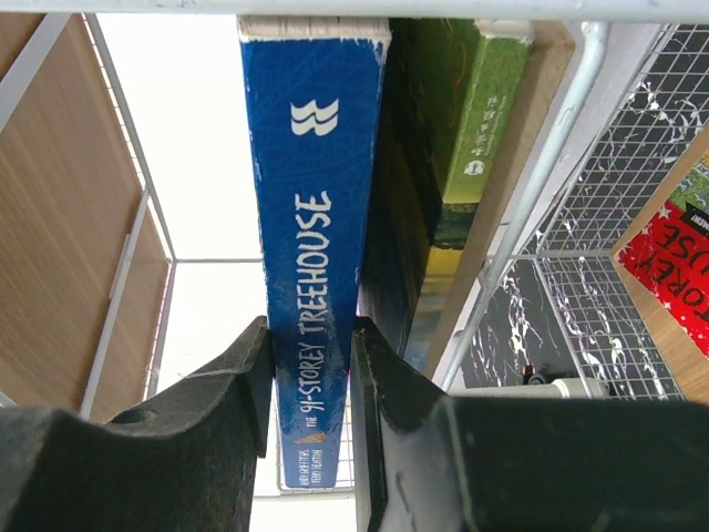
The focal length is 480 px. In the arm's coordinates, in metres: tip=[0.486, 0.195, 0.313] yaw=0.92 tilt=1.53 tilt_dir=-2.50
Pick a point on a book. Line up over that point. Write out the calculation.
Book: at (311, 58)
Where the gripper would land: (312, 327)
Gap right in the image: about 0.041 m
Gap up in the image: about 0.084 m
Image right, in the arm's axes = (cos(yaw), sin(yaw)) = (cos(0.92), sin(0.92)) = (0.606, 0.796)
Image up, in the arm's axes = (-sin(yaw), cos(yaw)) = (-0.796, 0.606)
Move = gap right * image right + gap up * image up = 0.041 * (0.606, 0.796) + 0.084 * (-0.796, 0.606) = (-0.042, 0.084) m
New position = tip + move = (0.486, 0.195) + (-0.042, 0.084) = (0.444, 0.279) m
Distance to move = sqrt((-0.042)^2 + 0.084^2) = 0.094 m
Lined up already (within 0.02 m)? 0.094 >= 0.02, so no
